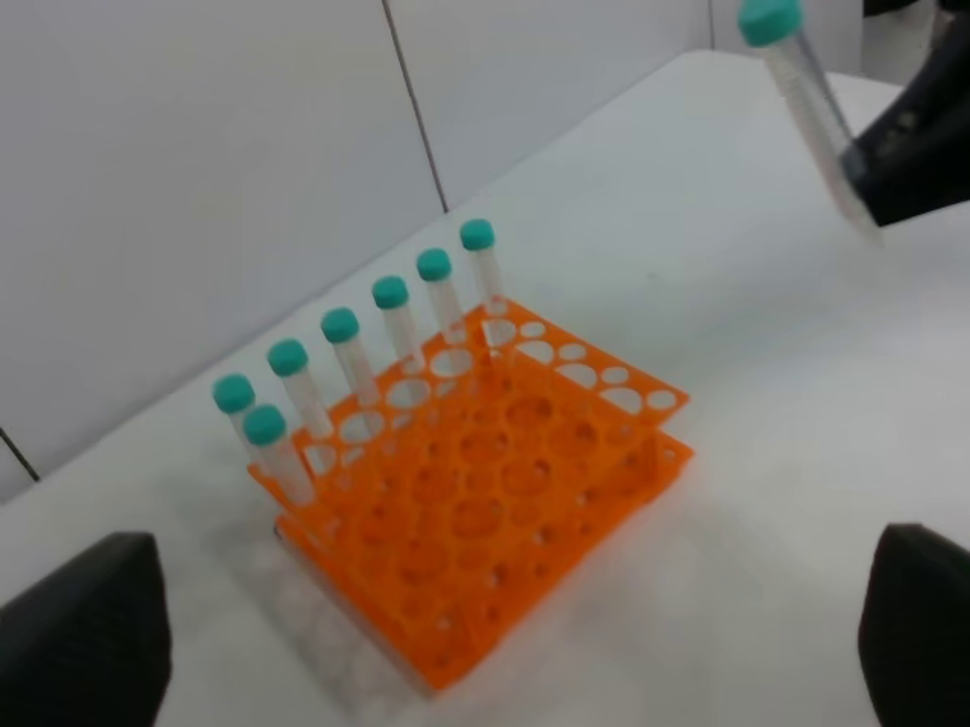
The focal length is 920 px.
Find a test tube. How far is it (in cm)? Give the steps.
Position in the image: (278, 468)
Endpoints: (256, 408), (299, 503)
Size in pixels = sqrt((299 - 256)^2 + (503 - 408)^2) = 104 px
Physical size: about 4.7 cm
Depth = focal length * physical size / size in pixels = 920 * 4.7 / 104 = 41.6 cm
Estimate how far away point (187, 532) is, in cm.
48.7
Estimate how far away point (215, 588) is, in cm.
11.3
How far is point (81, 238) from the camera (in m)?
0.537
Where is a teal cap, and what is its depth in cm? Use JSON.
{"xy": [338, 324], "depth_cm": 47.4}
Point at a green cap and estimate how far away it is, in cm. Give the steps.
Position in the image: (234, 394)
Endpoints: (217, 402), (250, 385)
Size in pixels = sqrt((250 - 217)^2 + (402 - 385)^2) = 37 px
Physical size: about 1.8 cm
Depth = focal length * physical size / size in pixels = 920 * 1.8 / 37 = 44.8 cm
